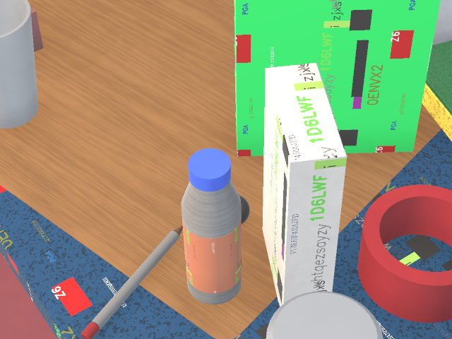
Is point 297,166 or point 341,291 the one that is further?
point 341,291

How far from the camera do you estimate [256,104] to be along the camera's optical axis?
2.653 feet

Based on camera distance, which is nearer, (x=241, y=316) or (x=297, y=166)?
(x=297, y=166)

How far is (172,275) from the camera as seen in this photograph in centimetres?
76.4

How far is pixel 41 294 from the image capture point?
2.472ft

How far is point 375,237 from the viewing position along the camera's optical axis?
72.6cm

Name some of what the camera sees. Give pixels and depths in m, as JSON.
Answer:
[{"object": "pen", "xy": [131, 284], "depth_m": 0.747}, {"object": "box", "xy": [301, 181], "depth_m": 0.615}]

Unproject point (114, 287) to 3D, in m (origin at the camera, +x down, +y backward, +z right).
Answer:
(0.095, -0.757, -0.090)

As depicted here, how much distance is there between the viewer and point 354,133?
2.744ft

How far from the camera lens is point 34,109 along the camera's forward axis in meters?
0.891

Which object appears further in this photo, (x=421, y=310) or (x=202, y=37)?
(x=202, y=37)

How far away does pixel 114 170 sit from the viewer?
2.776ft

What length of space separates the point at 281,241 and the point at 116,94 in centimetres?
30.2

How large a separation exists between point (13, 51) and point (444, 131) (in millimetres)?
396

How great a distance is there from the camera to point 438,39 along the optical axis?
36.78 inches

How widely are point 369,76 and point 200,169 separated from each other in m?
0.208

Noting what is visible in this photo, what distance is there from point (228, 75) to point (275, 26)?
190 mm

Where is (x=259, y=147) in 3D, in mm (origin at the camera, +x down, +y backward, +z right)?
(-20, -847, 30)
